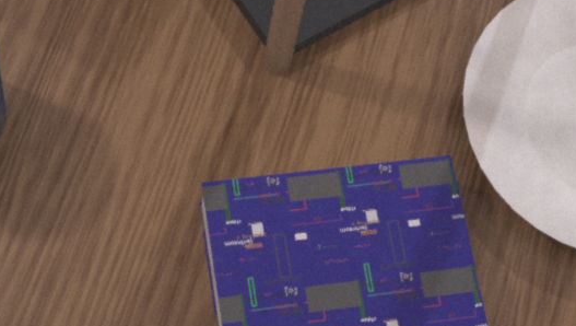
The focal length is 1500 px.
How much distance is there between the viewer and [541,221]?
35.47 inches

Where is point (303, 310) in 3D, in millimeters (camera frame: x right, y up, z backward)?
(9, -83, -845)

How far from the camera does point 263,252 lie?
33.71 inches

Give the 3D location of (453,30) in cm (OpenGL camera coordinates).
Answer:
(10.6, 8.6, -96.3)

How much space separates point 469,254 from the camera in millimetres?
868

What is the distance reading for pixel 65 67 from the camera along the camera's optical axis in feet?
3.04

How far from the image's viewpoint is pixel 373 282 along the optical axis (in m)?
0.86

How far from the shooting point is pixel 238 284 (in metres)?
0.85

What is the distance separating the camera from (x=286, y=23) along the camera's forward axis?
0.87 meters

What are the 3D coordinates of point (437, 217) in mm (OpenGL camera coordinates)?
(88, -32, -875)

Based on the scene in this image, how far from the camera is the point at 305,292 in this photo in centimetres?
84.9

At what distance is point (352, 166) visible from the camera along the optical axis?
0.88 metres
